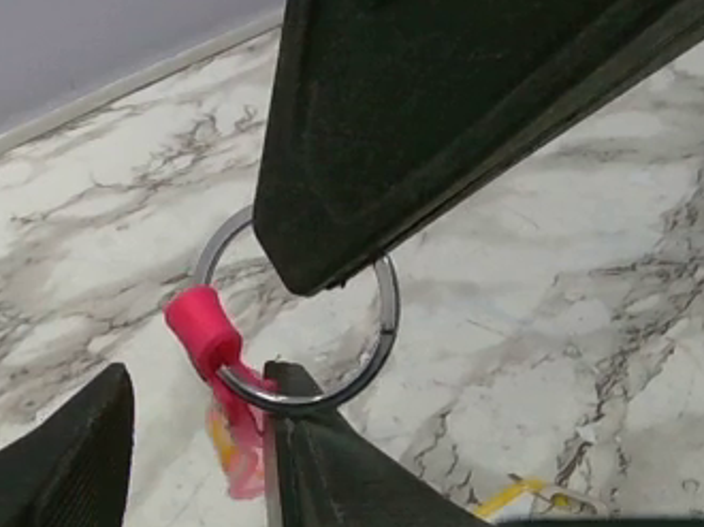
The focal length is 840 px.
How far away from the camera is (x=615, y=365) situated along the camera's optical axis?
0.346 meters

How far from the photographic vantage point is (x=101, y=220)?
450 mm

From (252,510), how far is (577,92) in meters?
0.237

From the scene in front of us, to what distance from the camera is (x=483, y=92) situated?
93 millimetres

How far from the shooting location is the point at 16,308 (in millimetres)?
394

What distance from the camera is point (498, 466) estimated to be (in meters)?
0.309

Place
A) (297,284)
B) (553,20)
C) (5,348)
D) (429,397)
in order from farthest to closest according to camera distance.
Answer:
(5,348), (429,397), (297,284), (553,20)

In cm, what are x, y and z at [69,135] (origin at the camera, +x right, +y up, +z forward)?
(-18.7, 8.5, 53.5)

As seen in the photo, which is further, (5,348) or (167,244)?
(167,244)

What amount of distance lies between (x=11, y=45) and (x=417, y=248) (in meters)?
0.323

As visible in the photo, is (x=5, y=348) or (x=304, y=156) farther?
(x=5, y=348)

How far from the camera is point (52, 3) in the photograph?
1.814 ft

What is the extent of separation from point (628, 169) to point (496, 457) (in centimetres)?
20.8

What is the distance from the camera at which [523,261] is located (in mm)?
401

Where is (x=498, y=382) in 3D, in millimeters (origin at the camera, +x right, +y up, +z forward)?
(57, -47, 341)

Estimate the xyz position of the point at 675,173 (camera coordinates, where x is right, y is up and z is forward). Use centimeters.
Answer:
(16.3, 4.6, 45.2)

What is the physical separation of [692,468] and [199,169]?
30.3 centimetres

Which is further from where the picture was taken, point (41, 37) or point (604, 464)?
point (41, 37)

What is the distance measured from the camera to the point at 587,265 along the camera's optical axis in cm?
39.7

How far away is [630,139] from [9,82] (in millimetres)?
397

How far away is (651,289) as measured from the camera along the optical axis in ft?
1.252

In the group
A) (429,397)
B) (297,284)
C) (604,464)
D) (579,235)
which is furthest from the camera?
(579,235)

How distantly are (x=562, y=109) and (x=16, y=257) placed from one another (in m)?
0.389
